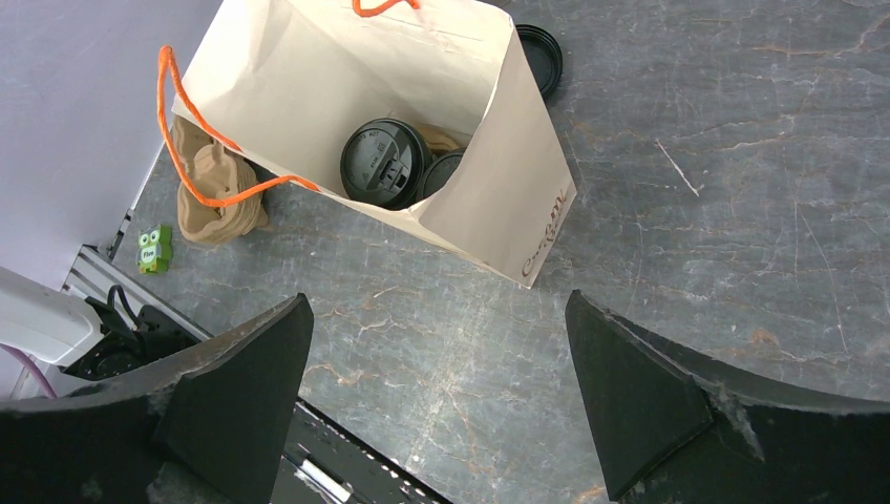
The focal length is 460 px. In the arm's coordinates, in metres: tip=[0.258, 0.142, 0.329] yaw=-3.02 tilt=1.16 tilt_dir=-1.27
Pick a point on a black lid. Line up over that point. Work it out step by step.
Black lid: pixel (387, 156)
Spot straight below the gripper: (567, 343)
Error right in the picture ≈ -0.133 m
Error up in the picture ≈ 0.164 m
Picture right, in the arm's axes = (cos(yaw), sin(yaw)) = (cos(-3.02), sin(-3.02)) = (-0.993, -0.121)
Picture up, in the arm's axes = (-sin(yaw), cos(yaw)) = (0.121, -0.993)
Move = error right × picture right + error up × picture up = -0.133 × (-0.993, -0.121) + 0.164 × (0.121, -0.993) = (0.152, -0.147) m
New position = tip + move = (0.258, 0.142) + (0.152, -0.147) = (0.410, -0.005) m
Length of the move = √(0.152² + (-0.147)²) = 0.211 m
Lined up to begin with (within 0.02 m)? 0.211 ≥ 0.02, so no
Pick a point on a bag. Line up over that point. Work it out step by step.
Bag: pixel (304, 70)
Spot straight below the gripper: (567, 343)
Error right in the picture ≈ -0.171 m
Error up in the picture ≈ 0.214 m
Picture right, in the arm's axes = (cos(yaw), sin(yaw)) = (cos(-3.02), sin(-3.02)) = (-0.993, -0.121)
Picture up, in the arm's axes = (-sin(yaw), cos(yaw)) = (0.121, -0.993)
Move = error right × picture right + error up × picture up = -0.171 × (-0.993, -0.121) + 0.214 × (0.121, -0.993) = (0.196, -0.192) m
New position = tip + move = (0.258, 0.142) + (0.196, -0.192) = (0.454, -0.050) m
Length of the move = √(0.196² + (-0.192)²) = 0.274 m
Lined up to begin with (within 0.02 m)? 0.274 ≥ 0.02, so no
